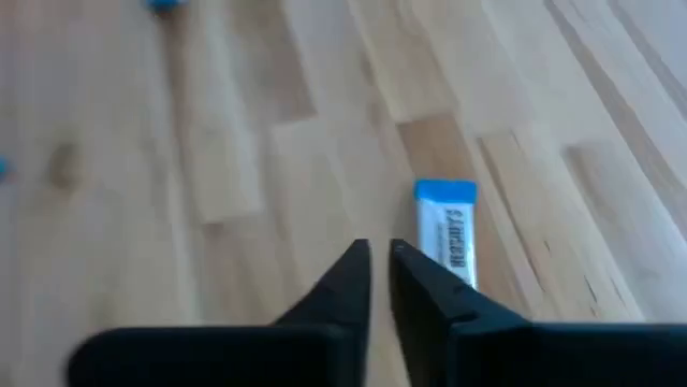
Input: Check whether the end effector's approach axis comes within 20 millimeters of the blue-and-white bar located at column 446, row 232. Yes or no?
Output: no
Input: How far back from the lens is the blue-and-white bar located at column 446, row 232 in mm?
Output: 185
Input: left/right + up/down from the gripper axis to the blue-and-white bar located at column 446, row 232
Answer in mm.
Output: right: 40 / down: 28
